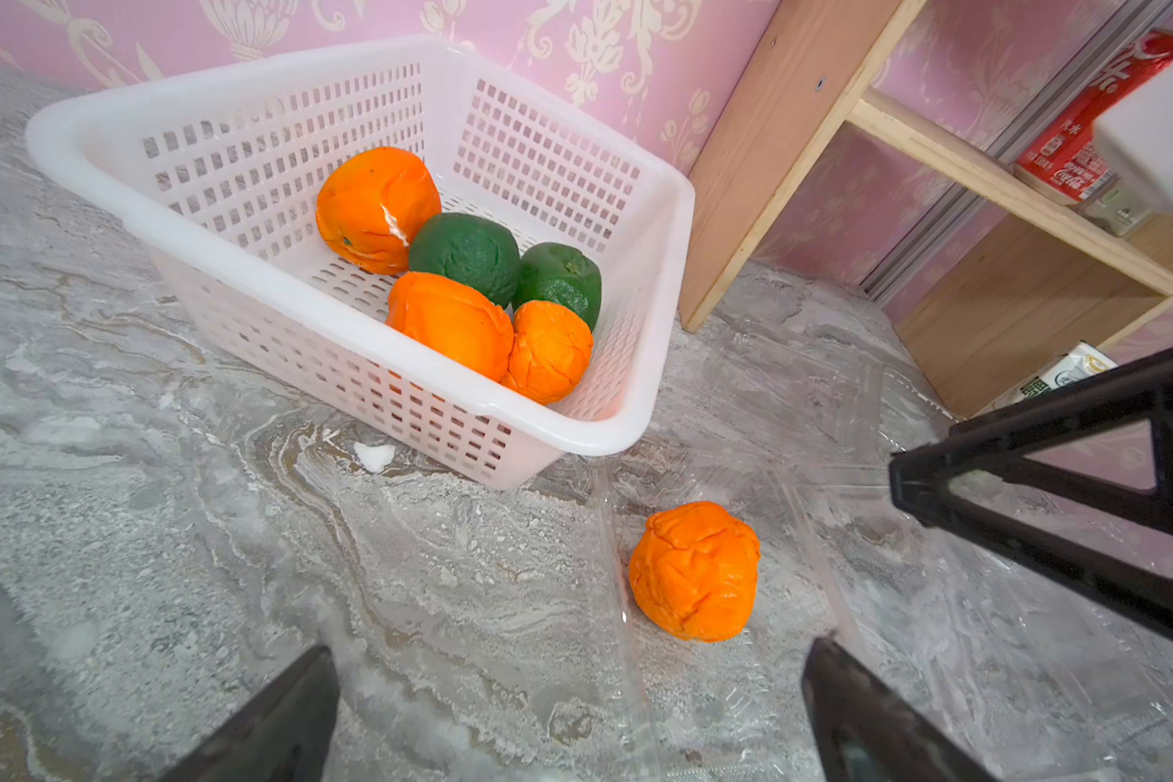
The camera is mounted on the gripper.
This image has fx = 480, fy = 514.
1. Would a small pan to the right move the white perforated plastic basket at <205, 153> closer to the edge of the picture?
Yes.
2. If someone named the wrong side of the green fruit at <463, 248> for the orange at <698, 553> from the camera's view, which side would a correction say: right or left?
Right.
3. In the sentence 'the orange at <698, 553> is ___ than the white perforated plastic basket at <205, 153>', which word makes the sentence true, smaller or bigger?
Smaller.
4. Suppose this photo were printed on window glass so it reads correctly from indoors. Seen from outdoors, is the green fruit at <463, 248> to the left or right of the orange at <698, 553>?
Right.
